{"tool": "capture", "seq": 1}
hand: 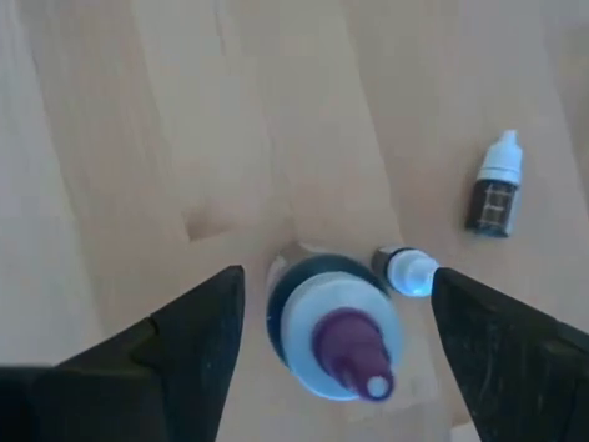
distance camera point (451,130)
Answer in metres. 0.190 meters
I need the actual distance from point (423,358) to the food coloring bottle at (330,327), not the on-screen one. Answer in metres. 0.116 meters
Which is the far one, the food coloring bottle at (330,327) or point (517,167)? point (517,167)
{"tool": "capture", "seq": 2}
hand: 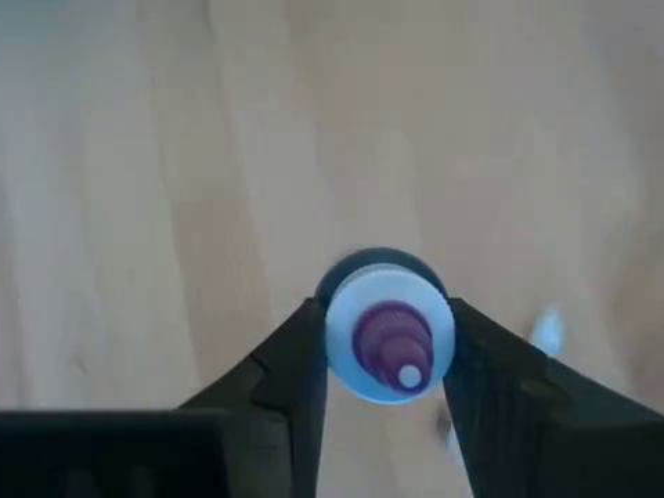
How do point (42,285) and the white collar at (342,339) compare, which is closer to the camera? the white collar at (342,339)
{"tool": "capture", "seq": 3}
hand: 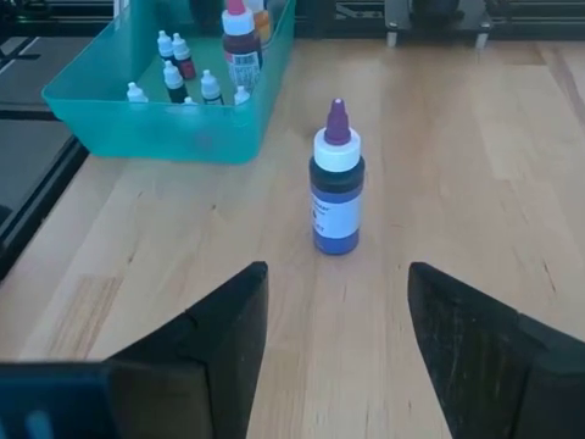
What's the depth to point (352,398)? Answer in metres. 0.228 meters
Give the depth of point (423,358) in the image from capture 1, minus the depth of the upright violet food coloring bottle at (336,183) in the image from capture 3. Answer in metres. -0.053 meters
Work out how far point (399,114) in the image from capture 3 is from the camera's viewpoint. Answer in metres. 0.398 meters
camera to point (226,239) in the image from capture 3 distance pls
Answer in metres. 0.309 meters
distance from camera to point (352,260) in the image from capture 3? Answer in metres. 0.289 meters
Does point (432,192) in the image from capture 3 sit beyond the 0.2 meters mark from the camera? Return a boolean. true
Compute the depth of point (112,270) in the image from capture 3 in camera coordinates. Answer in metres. 0.298 meters
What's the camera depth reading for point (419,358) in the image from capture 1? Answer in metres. 0.188 meters
